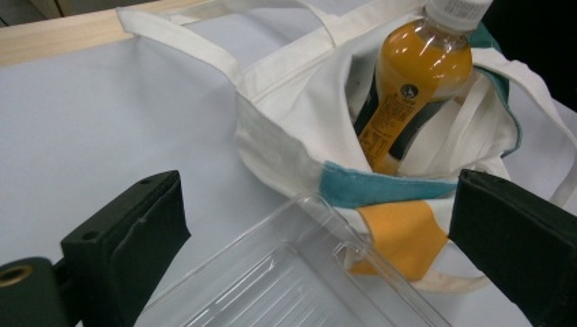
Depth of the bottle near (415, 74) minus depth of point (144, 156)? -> roughly -72 millimeters
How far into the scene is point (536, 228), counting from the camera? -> roughly 66 millimeters
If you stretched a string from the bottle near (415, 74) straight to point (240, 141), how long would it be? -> roughly 130 millimeters
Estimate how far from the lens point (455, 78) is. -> roughly 177 millimeters
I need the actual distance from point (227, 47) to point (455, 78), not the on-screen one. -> roughly 268 millimeters
